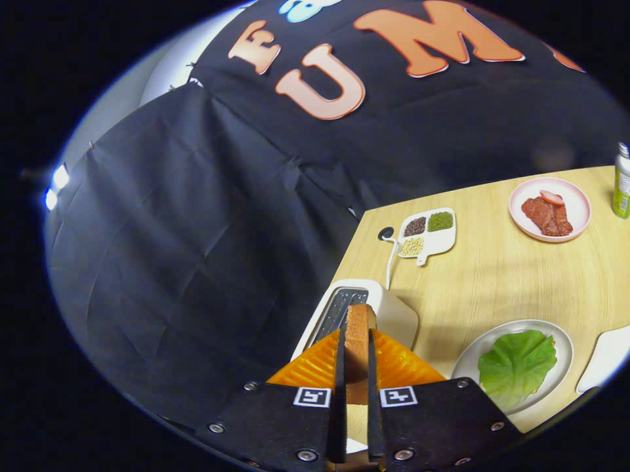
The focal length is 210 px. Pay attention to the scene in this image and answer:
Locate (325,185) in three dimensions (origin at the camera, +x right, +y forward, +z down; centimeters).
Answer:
(4.8, 105.7, -28.9)

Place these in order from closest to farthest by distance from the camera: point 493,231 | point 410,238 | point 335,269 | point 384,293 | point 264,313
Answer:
point 384,293, point 493,231, point 410,238, point 264,313, point 335,269

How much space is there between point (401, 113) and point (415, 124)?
64 millimetres

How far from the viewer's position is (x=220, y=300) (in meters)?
0.792

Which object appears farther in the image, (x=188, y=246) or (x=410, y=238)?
(x=188, y=246)

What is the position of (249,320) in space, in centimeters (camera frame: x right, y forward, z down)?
(-29.9, 83.2, 40.3)

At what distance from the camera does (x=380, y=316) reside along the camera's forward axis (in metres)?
0.263

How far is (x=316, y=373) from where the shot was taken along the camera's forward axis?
84 millimetres

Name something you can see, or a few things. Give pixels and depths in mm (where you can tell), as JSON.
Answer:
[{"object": "white tray", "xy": [607, 357]}, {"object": "wooden worktop", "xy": [522, 282], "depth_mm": 242}, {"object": "green bottle", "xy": [623, 183]}, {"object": "white cable", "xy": [389, 262]}, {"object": "toaster", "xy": [384, 308], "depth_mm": 272}, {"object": "white divided dish", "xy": [431, 235], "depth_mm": 481}]

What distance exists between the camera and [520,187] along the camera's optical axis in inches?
13.05

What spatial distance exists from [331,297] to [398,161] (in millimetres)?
656

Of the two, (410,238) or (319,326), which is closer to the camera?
(319,326)

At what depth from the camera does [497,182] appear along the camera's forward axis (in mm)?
437

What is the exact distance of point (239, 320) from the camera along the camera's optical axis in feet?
2.649

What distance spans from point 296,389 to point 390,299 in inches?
9.90

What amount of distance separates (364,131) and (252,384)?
2.712ft

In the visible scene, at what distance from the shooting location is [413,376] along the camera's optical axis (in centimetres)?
7.2

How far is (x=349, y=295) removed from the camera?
314 mm
